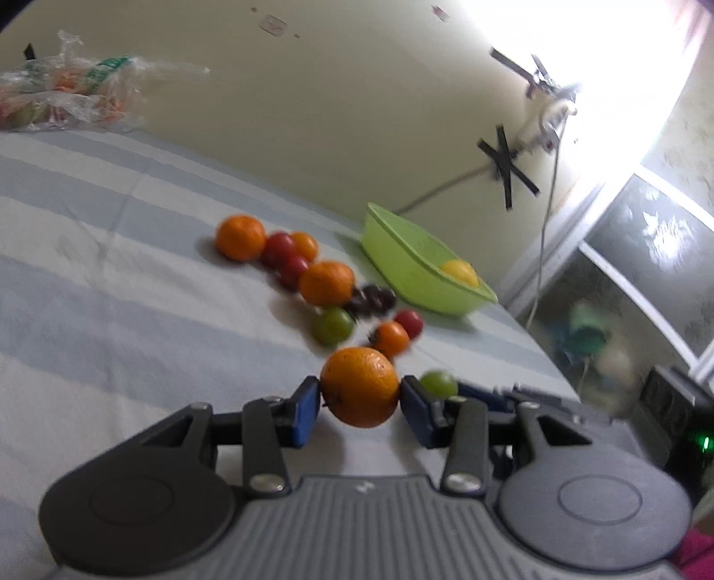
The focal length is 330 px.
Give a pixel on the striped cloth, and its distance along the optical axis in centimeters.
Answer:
(111, 277), 14.9 centimeters

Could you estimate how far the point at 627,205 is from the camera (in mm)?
610

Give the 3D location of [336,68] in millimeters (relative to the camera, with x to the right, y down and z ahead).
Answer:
(-41, -346, 392)

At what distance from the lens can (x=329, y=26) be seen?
344 mm

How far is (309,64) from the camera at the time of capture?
0.377 meters

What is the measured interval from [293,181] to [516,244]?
22.24 inches

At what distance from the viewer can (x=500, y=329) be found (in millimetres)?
533

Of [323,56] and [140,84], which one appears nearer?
[140,84]

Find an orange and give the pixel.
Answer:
[359,386]

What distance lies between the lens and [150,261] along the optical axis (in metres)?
0.180

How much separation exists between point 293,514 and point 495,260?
815 mm

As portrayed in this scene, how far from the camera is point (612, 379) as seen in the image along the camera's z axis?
2.002 ft

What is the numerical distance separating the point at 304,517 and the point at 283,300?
0.201m

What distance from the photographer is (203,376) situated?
147 millimetres

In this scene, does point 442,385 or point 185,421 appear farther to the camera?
point 442,385

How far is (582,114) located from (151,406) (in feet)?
2.910

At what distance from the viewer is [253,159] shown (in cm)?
44.7

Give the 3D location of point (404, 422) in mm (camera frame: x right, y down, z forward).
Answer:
(26, 77, 210)

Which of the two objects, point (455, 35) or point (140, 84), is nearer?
point (140, 84)
